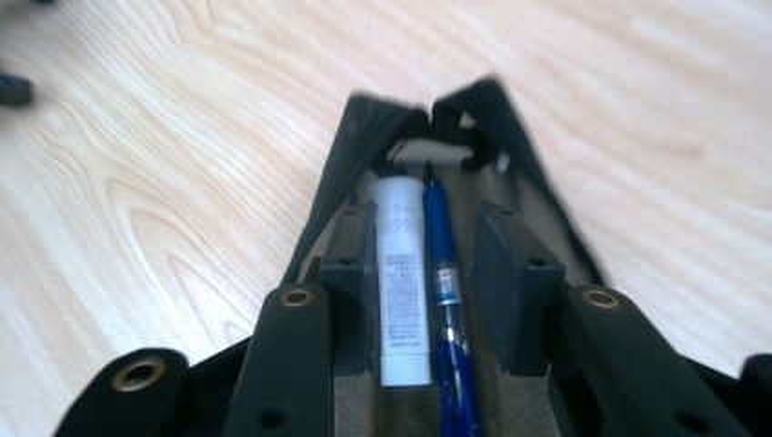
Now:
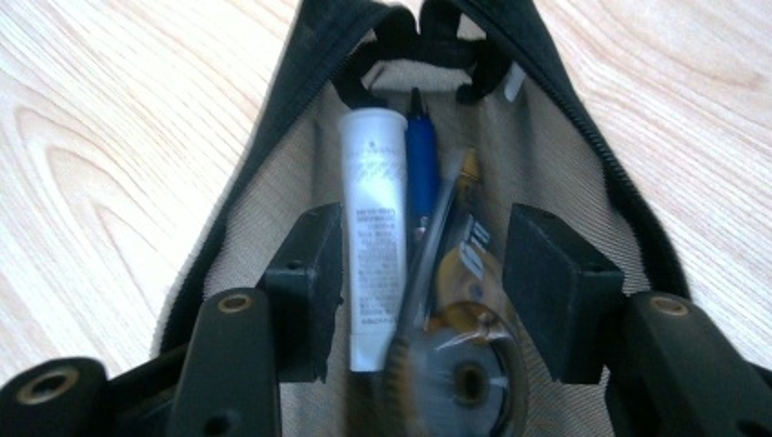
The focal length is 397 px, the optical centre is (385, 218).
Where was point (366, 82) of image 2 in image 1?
[390, 156]
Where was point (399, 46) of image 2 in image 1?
[416, 130]
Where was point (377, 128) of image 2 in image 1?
[401, 191]
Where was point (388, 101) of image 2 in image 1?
[407, 169]
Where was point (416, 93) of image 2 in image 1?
[429, 164]
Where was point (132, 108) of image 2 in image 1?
[199, 177]
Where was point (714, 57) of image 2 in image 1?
[664, 132]
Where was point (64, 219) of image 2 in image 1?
[142, 267]
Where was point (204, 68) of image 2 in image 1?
[258, 145]
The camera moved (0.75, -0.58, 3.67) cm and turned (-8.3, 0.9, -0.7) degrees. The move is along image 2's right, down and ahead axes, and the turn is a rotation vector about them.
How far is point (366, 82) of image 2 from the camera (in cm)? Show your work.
Match in image 1: (390, 156)
Lens distortion: small
Corrected for the turn = (390, 156) rotated by (8.3, -0.9, 0.7) degrees = (385, 95)
Parallax in x = 385 - 366 = 19 px
Pixels from centre = 385 - 385 = 0 px
Depth = (focal length · move right - pixels from centre · move ahead) / parallax = (397 · 0.75 - 0 · 3.67) / 19 = (297.75 - 0) / 19 = 297.75 / 19 = 15.7 cm
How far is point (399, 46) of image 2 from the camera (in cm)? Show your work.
Match in image 1: (416, 130)
Lens distortion: small
Corrected for the turn = (416, 130) rotated by (8.3, -0.9, 0.7) degrees = (412, 68)
Parallax in y = 68 - 46 = 22 px
Pixels from centre = 68 - 218 = -150 px
Depth = (focal length · move down - pixels from centre · move ahead) / parallax = (397 · (-0.58) - (-150) · 3.67) / 22 = (-230.26 - (-550.5)) / 22 = 320.24 / 22 = 14.6 cm
